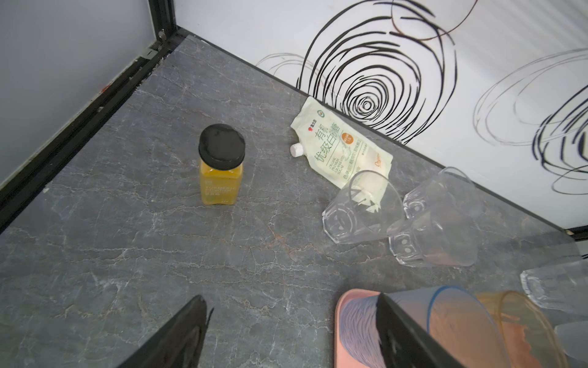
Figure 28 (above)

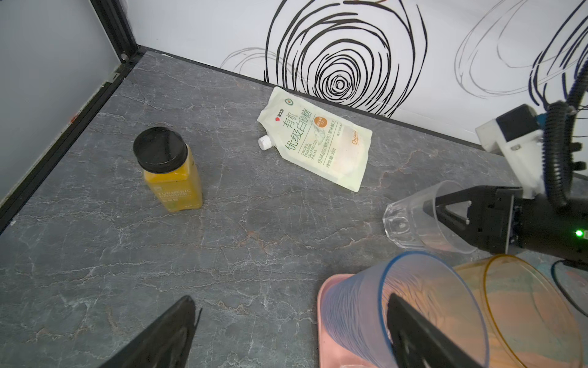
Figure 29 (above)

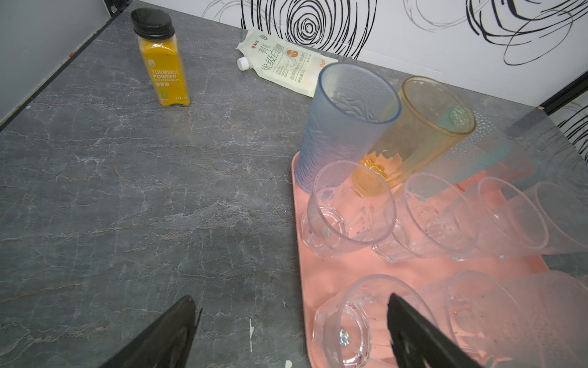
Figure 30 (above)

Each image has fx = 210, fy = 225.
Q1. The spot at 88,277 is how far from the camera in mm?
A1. around 200 mm

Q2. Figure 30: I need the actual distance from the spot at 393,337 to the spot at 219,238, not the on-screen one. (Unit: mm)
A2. around 201 mm

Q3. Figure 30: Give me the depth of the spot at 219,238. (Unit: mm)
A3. around 243 mm

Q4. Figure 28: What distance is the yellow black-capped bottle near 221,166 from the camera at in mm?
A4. around 194 mm

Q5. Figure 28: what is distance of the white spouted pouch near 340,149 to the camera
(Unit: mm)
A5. around 384 mm

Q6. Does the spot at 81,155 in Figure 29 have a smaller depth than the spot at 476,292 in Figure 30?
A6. no

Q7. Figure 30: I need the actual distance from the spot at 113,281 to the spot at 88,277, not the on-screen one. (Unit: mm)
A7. around 23 mm

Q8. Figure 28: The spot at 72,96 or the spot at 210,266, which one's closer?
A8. the spot at 210,266

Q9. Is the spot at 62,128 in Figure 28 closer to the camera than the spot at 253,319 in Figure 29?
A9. no

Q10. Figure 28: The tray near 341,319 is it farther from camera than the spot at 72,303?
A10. yes

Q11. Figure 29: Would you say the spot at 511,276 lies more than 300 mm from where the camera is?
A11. no

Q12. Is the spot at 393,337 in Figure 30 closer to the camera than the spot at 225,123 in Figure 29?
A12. yes

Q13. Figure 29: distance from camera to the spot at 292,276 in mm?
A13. around 269 mm

